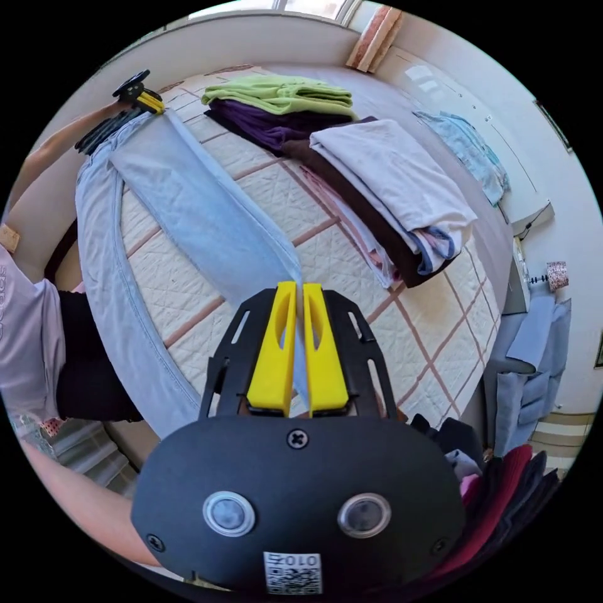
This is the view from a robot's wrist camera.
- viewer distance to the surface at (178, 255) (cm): 24.7
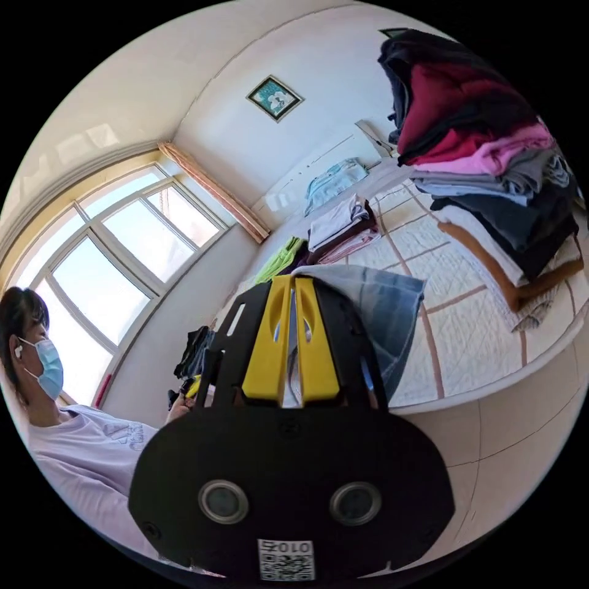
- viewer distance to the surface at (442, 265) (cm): 34.3
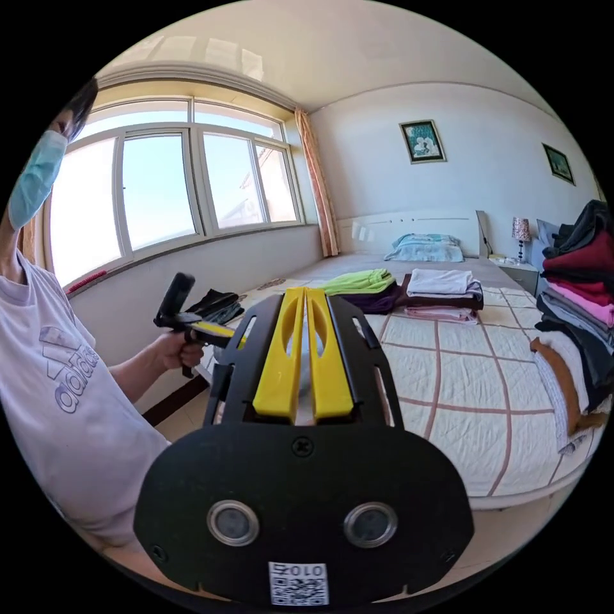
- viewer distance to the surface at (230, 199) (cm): 149.0
